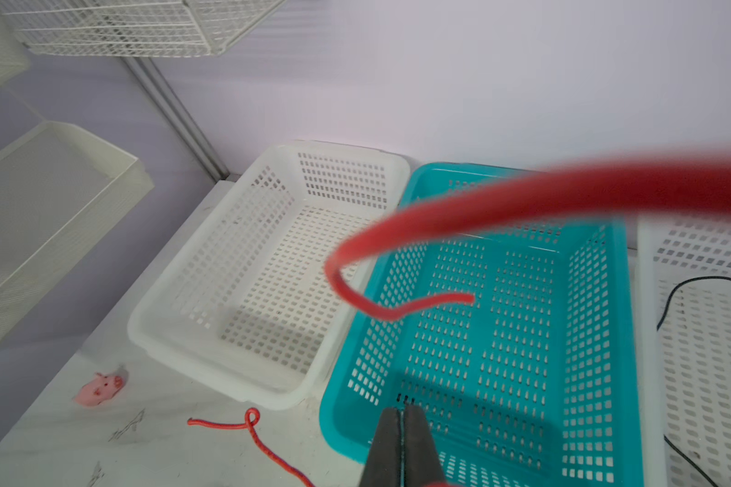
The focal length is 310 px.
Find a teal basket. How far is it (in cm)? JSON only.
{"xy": [515, 371], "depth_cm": 37.5}
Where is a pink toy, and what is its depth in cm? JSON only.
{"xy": [104, 386], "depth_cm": 42.1}
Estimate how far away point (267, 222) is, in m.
0.528
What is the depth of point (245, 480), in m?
0.355
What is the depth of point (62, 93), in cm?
44.6
